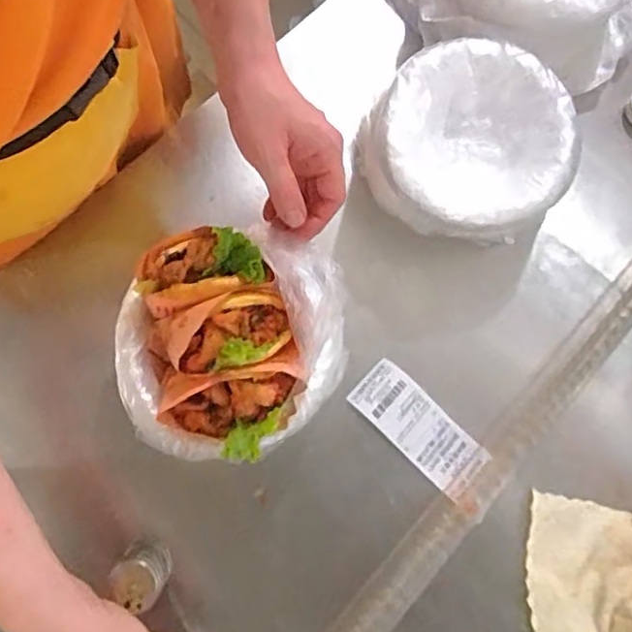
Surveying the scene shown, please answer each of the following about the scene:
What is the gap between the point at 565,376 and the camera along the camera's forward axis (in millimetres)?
618

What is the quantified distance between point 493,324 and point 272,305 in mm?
259

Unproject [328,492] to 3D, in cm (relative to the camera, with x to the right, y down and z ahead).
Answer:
(0.6, 15.8, 59.4)

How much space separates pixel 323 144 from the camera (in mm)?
435

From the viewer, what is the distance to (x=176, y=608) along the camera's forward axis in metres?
0.589

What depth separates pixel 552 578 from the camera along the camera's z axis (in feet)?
1.894

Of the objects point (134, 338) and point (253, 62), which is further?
point (134, 338)

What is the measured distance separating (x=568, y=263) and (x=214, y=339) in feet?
1.283

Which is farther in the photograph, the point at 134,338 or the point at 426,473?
the point at 426,473

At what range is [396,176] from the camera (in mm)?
550

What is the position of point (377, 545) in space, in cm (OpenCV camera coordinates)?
(4.8, 19.4, 57.0)

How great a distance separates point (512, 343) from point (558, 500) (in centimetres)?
14.2

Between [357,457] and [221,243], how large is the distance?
24.7 centimetres

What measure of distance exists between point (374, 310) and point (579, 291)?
204mm

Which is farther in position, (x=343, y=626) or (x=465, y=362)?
(x=465, y=362)

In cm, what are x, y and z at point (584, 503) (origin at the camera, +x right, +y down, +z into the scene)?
(23.2, 15.9, 59.6)

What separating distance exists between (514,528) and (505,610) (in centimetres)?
6.4

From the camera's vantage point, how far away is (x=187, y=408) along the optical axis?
47.0 centimetres

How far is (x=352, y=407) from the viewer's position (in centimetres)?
59.6

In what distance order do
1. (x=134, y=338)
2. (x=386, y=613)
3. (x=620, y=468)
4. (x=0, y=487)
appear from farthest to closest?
(x=620, y=468) > (x=386, y=613) > (x=134, y=338) > (x=0, y=487)

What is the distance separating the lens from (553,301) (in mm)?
642

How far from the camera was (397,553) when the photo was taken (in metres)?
0.565

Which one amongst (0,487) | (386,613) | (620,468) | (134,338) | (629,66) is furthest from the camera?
(629,66)
